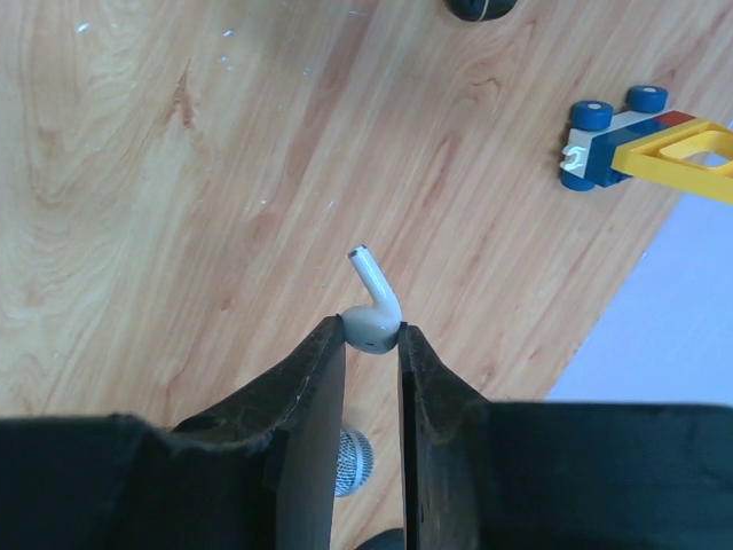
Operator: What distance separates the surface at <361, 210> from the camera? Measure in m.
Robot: 0.298
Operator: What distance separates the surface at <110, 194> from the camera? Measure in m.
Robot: 0.222
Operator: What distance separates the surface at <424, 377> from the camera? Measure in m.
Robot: 0.095
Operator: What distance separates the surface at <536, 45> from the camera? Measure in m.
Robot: 0.302
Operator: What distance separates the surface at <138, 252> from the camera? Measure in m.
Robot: 0.242
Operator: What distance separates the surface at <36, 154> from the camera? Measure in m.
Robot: 0.200
